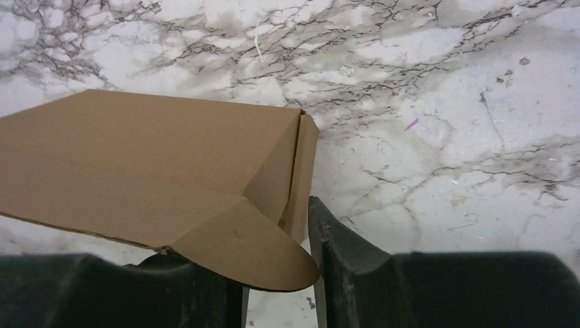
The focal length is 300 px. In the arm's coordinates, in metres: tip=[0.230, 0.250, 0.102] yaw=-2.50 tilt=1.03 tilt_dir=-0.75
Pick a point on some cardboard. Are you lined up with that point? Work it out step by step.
Cardboard: pixel (160, 173)
Spot straight below the gripper: (288, 203)
Gap right in the picture ~ -0.037 m
Gap up in the picture ~ 0.013 m
Picture right, in the arm's axes = (cos(yaw), sin(yaw)) = (cos(-2.50), sin(-2.50)) = (-0.801, -0.598)
Picture up, in the arm's axes = (-sin(yaw), cos(yaw)) = (0.598, -0.801)
Move = gap right * picture right + gap up * picture up = -0.037 * (-0.801, -0.598) + 0.013 * (0.598, -0.801) = (0.037, 0.012) m
Goal = tip + move = (0.230, 0.250) + (0.037, 0.012) = (0.267, 0.262) m
Length of the move = sqrt(0.037**2 + 0.012**2) = 0.039 m
Lined up (within 0.02 m)? 0.039 >= 0.02, so no
